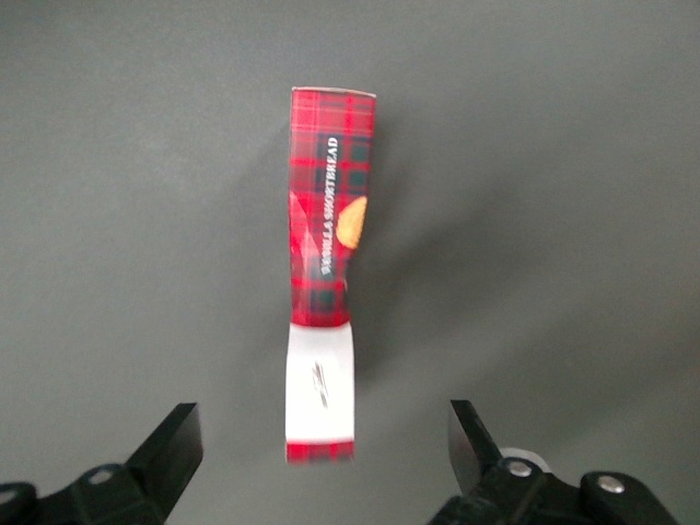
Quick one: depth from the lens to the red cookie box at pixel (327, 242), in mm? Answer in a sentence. The red cookie box at pixel (327, 242) appears at a camera distance of 217 mm.
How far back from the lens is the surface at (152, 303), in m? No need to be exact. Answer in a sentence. The distance between the lens and the surface at (152, 303) is 0.32 m.
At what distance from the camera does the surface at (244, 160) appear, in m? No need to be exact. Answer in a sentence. The estimated depth of the surface at (244, 160) from the camera is 0.30 m.
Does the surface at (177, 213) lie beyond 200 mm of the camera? Yes
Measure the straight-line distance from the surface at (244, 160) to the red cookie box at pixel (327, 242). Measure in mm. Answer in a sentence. The distance separating the surface at (244, 160) and the red cookie box at pixel (327, 242) is roughly 123 mm.
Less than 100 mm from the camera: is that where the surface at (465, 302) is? No
